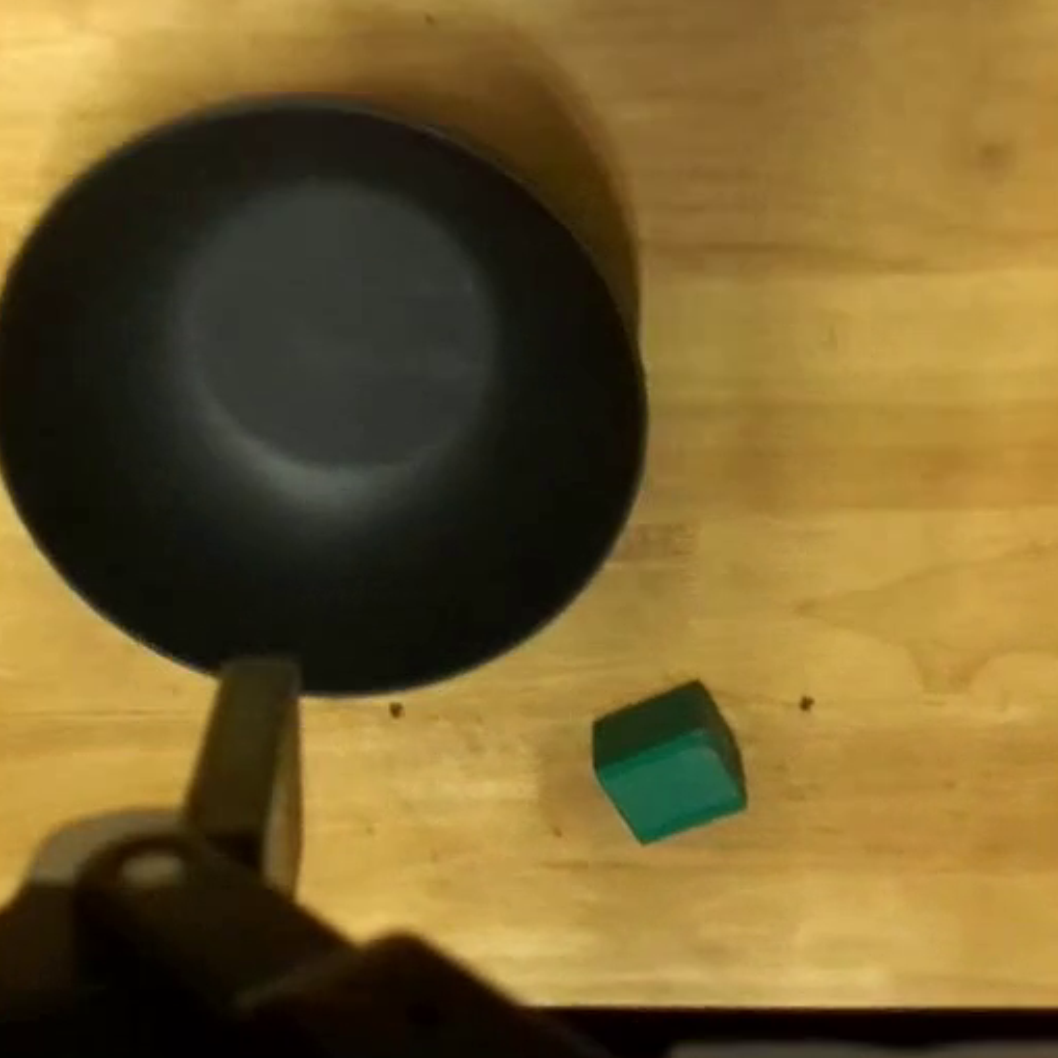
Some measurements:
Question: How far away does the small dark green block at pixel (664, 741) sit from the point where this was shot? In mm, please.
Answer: 560 millimetres or so.

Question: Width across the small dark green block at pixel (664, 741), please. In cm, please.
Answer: Around 5.1 centimetres across.

